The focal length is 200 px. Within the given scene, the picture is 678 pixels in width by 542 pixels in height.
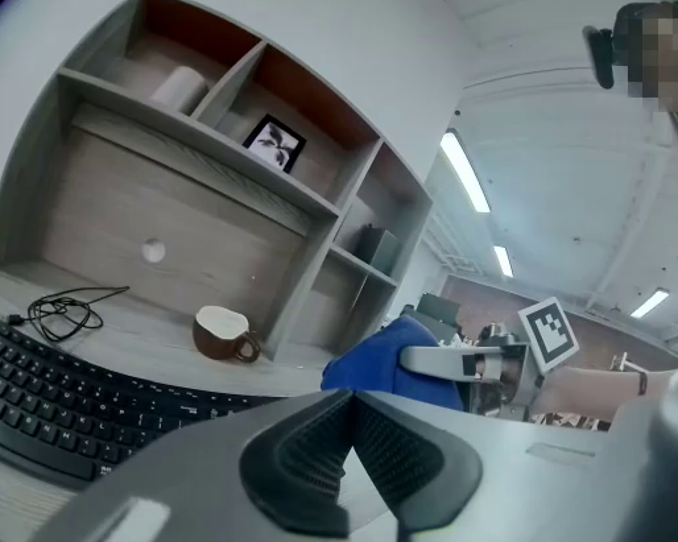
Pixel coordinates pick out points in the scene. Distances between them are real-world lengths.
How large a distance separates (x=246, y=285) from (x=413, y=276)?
4850 mm

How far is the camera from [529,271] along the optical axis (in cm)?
317.5

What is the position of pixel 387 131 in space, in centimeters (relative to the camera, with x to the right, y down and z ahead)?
(15.4, -47.5, 59.5)

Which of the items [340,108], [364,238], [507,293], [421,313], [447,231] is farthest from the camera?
[507,293]

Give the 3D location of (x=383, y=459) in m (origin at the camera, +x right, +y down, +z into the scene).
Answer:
(0.019, 0.083, 0.064)

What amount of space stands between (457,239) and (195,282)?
4584 millimetres

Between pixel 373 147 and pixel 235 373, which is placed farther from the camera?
pixel 373 147

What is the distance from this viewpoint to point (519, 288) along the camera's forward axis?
12.810ft

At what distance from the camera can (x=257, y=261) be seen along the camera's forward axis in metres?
0.46

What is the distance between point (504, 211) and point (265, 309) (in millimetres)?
3383

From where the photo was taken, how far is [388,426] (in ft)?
0.21

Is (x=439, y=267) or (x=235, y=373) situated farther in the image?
(x=439, y=267)

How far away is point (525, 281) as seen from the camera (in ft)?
11.85

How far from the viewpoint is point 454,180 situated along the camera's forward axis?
2.47 metres

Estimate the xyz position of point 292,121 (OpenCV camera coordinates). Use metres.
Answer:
(-0.116, -0.364, 0.428)

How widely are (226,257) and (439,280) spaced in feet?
19.53

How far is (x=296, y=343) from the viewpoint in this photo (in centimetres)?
54.1

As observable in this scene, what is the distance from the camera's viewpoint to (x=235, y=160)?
32.3 centimetres

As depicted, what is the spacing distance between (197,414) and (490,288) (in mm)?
6081

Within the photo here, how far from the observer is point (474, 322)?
4439mm

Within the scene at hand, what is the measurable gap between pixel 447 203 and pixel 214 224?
11.580 feet

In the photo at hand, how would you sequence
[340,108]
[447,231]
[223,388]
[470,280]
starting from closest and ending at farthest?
[223,388]
[340,108]
[447,231]
[470,280]

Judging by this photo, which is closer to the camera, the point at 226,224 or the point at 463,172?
the point at 226,224
